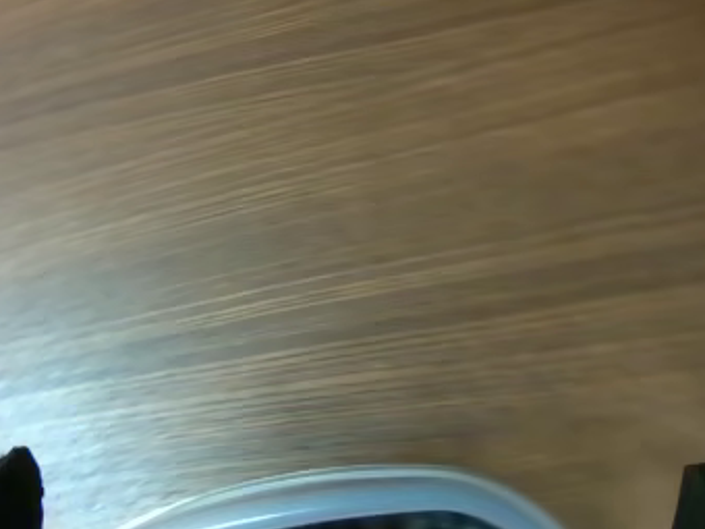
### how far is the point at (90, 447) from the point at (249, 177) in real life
Roughly 5.1 in.

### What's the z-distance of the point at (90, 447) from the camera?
Maybe 11.2 in.

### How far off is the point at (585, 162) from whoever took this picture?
About 9.9 in from the camera.

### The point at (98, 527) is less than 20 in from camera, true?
Yes

